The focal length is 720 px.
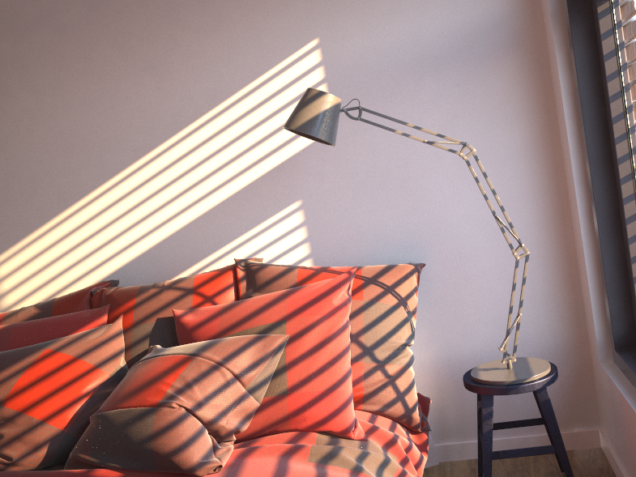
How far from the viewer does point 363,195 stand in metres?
3.04

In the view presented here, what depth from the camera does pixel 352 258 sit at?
10.1 ft

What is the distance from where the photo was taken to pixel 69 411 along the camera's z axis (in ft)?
8.09

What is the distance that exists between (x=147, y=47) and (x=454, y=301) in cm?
171

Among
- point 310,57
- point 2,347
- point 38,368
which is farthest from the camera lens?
point 310,57

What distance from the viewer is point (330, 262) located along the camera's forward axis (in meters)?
3.09

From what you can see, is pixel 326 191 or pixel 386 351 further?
pixel 326 191

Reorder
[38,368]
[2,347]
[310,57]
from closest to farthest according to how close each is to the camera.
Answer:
[38,368] < [2,347] < [310,57]

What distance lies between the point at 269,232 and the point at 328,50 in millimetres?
803

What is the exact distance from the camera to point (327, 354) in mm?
2407

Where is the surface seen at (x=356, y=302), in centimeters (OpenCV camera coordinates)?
(14, 24, 272)

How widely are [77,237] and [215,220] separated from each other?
2.22 ft

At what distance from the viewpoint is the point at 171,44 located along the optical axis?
10.2 feet

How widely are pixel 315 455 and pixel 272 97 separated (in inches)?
61.5

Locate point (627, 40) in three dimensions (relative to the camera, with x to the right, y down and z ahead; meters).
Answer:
(0.99, -0.63, 2.35)

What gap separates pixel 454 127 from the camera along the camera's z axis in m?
2.94

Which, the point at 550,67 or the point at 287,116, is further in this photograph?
the point at 287,116

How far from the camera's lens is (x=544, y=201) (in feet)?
9.55

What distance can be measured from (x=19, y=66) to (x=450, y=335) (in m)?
2.27

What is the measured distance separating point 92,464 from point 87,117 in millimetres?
1621

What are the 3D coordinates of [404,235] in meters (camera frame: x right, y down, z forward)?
(0.36, -0.01, 3.03)

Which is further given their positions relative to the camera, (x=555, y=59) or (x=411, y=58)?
(x=411, y=58)

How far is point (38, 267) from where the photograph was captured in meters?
3.35
